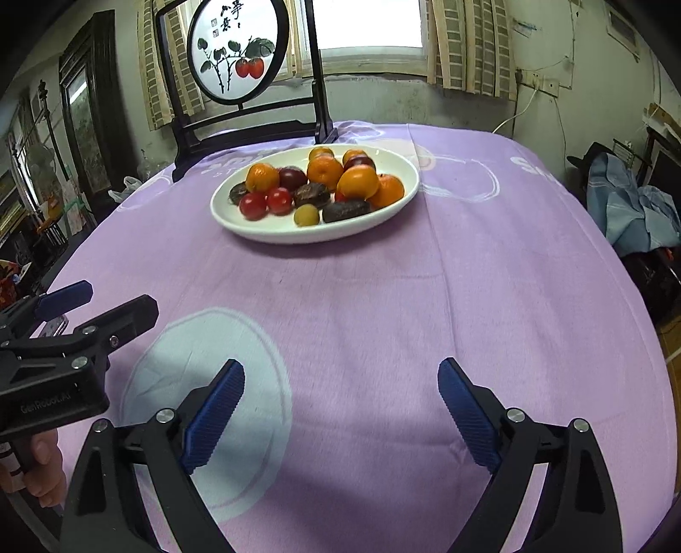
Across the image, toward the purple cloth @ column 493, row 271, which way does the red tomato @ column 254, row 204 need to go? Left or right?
Right.

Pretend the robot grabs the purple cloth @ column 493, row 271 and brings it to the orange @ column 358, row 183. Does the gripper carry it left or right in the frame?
Left.

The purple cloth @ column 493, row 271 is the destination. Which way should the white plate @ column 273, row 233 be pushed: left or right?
Right.

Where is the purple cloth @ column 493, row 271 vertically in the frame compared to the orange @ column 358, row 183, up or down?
Down.

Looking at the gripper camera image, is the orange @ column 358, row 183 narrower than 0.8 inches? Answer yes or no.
No.

